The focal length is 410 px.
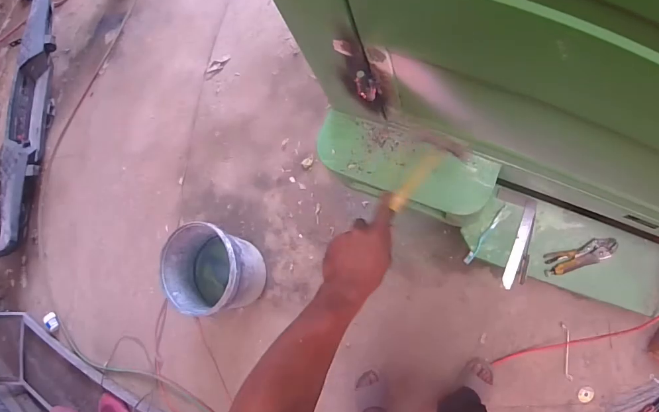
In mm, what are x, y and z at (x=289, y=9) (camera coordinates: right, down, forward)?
(-70, -278, 534)

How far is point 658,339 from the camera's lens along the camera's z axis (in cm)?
100.3

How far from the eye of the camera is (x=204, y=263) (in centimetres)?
147.6

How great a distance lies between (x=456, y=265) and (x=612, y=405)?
0.813 m

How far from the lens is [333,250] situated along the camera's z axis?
1.793ft

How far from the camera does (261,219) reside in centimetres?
159.3

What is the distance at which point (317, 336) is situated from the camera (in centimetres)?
46.2

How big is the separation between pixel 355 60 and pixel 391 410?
1.203 meters

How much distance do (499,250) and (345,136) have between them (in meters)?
0.490

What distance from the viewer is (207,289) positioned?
143.8 cm

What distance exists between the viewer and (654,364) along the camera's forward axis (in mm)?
1031

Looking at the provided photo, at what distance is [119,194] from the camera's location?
5.754ft

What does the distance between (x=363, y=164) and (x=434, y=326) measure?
0.738 metres

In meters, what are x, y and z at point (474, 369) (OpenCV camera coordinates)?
(0.472, 0.567, 1.243)

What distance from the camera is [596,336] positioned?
3.724 ft

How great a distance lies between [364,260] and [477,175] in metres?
0.375

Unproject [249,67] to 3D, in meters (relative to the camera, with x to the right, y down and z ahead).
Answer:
(-0.388, -0.623, 1.771)

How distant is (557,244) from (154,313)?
1604 millimetres
